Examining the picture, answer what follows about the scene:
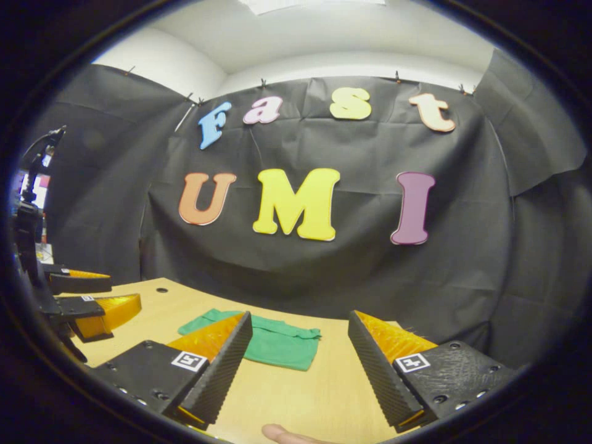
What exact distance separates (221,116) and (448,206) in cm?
130.1

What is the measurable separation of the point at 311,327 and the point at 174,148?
1.312 m

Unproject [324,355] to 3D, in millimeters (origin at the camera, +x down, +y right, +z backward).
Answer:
(427, 75, -434)

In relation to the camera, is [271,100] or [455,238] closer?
[455,238]

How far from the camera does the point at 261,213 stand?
808 mm

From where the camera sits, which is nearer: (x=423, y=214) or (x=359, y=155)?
(x=423, y=214)

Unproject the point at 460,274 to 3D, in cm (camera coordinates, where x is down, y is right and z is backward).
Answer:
(22.2, 62.3, -52.9)

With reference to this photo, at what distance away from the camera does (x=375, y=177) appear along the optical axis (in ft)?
2.241

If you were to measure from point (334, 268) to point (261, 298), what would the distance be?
1.164 ft

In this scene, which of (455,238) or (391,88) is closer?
(455,238)

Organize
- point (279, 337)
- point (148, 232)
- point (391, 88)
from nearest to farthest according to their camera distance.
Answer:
point (279, 337), point (391, 88), point (148, 232)

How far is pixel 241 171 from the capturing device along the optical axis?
0.873 metres

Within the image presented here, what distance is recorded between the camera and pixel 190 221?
2.836 feet

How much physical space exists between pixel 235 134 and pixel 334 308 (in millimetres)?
1063

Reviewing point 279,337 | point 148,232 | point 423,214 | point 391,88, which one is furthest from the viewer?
point 148,232

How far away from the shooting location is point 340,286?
2.345 feet

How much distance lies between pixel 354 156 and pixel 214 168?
0.674 metres

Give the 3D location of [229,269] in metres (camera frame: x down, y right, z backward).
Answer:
(0.237, -0.297, -0.817)

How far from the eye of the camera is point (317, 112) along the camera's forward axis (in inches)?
31.46

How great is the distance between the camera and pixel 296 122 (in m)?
0.824

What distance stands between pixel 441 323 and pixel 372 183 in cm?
69.5

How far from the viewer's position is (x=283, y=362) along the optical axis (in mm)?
381

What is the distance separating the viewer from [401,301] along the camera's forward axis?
0.639 meters
